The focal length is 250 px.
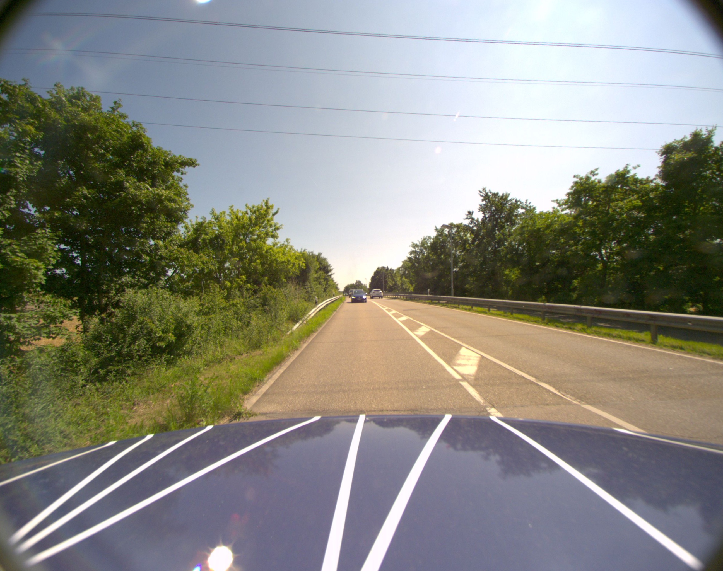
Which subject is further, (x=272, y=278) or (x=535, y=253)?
(x=535, y=253)

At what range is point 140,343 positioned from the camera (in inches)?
200

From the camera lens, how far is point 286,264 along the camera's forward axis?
43.3 ft

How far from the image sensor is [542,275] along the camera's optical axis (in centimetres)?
1794

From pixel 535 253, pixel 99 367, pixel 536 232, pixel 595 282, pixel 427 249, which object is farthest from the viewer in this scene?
pixel 427 249

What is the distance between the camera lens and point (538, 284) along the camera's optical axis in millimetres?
17860

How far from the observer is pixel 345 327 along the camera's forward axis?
35.5 ft

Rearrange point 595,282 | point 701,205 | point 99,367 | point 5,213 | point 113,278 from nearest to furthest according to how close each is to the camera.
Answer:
point 99,367, point 5,213, point 113,278, point 701,205, point 595,282

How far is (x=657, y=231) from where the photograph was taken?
11.5 meters

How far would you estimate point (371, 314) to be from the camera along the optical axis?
52.9 ft

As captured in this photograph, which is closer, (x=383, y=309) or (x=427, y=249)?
(x=383, y=309)

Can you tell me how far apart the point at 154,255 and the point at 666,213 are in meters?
20.0

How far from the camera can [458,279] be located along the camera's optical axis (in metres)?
30.6

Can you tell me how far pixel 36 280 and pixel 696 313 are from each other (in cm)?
1933

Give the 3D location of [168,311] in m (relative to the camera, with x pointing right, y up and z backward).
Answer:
(-4.45, -0.52, -5.79)

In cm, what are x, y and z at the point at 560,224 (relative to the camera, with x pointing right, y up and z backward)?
(1107, 357, -1423)

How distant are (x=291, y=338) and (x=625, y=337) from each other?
1041 centimetres

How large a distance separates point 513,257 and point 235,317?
2150 cm

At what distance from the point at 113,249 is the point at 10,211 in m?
3.56

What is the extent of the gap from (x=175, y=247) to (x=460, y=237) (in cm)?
3115

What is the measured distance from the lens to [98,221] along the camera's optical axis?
716 centimetres

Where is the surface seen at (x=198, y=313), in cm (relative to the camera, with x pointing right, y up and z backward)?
(-585, -91, -904)

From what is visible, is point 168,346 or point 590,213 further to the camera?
point 590,213
